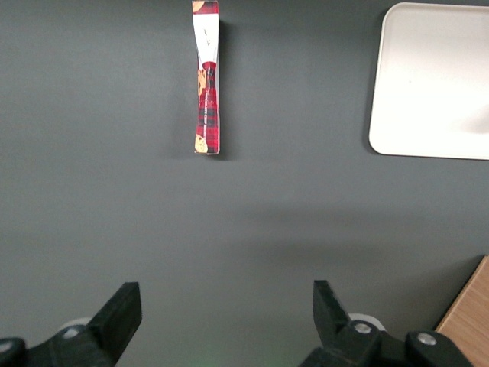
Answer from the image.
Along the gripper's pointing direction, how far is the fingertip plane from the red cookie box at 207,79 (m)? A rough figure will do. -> 0.33 metres
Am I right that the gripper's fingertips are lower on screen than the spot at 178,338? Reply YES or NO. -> NO
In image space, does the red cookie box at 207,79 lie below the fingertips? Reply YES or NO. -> NO
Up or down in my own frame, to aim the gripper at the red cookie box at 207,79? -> up
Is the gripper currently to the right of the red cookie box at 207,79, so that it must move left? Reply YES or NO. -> YES
